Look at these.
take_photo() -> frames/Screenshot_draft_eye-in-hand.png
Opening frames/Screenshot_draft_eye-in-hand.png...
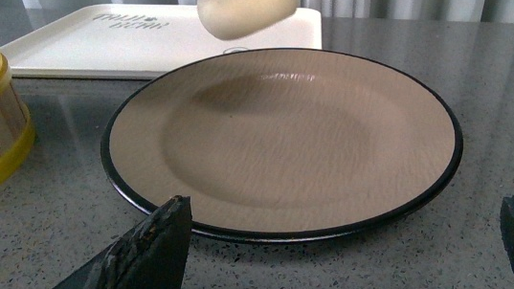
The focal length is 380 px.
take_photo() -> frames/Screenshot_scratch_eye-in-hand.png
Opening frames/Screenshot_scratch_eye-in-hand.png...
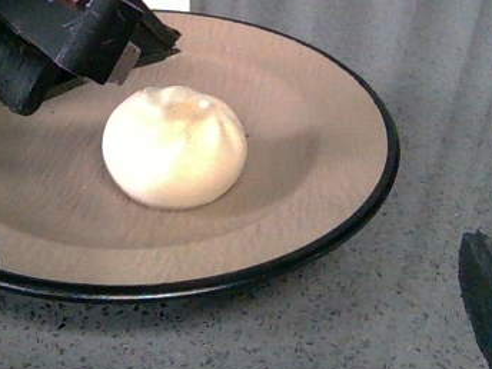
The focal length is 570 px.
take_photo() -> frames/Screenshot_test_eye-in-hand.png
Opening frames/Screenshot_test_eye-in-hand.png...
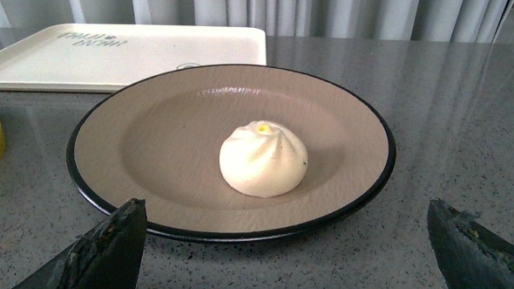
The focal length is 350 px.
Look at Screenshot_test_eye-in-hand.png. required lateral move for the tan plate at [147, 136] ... Left.
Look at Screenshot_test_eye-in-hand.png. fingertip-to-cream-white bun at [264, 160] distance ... 10.6 cm.
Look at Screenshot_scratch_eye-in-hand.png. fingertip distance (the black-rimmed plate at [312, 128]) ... 17.2 cm.
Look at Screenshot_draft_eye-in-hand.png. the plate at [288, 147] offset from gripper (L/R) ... 2.1 cm left.
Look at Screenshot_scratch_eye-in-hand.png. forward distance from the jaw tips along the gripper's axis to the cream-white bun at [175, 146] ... 10.1 cm.
